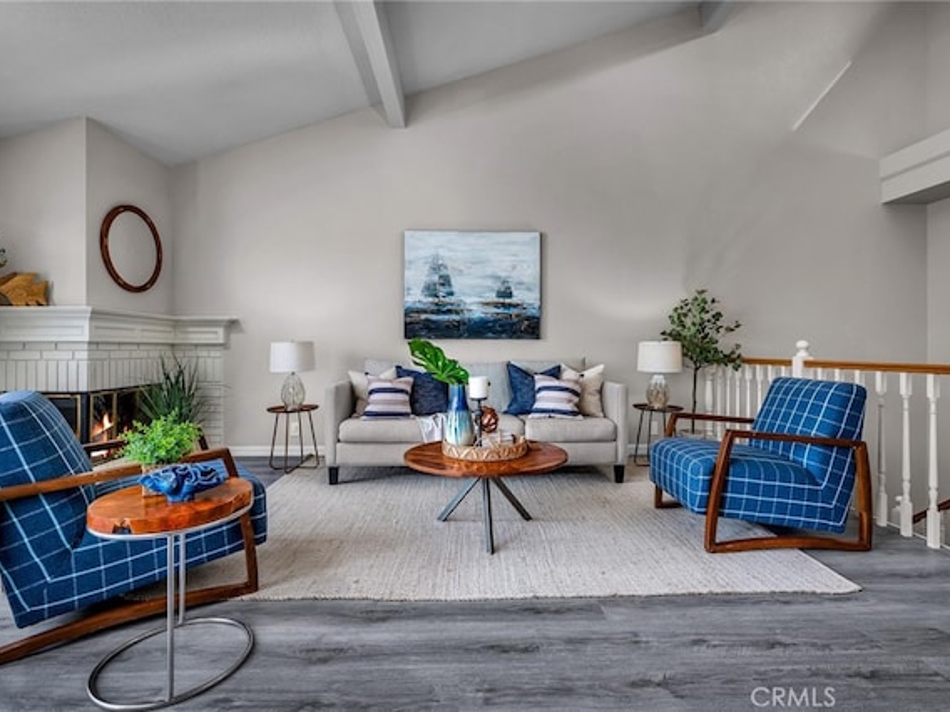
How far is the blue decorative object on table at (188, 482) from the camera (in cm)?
159.6
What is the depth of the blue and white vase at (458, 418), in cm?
277.9
